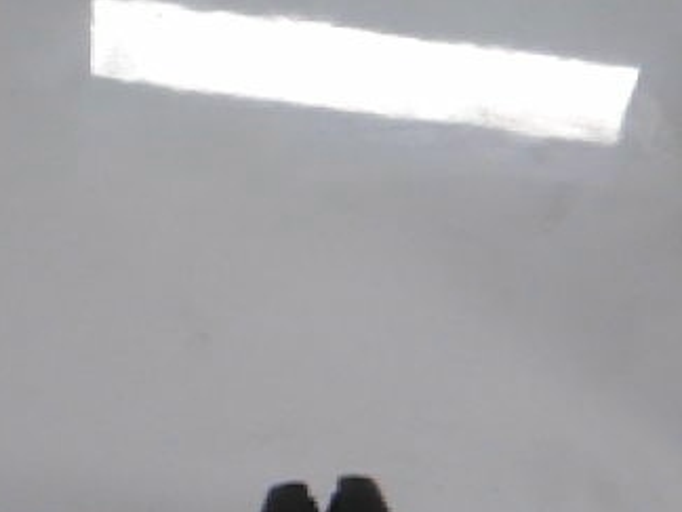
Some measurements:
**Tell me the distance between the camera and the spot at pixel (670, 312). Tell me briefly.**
Around 30.5 centimetres.

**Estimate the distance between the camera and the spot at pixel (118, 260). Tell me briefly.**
29.2 centimetres or so.

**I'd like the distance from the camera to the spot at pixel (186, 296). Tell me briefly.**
Its depth is about 29.1 centimetres.

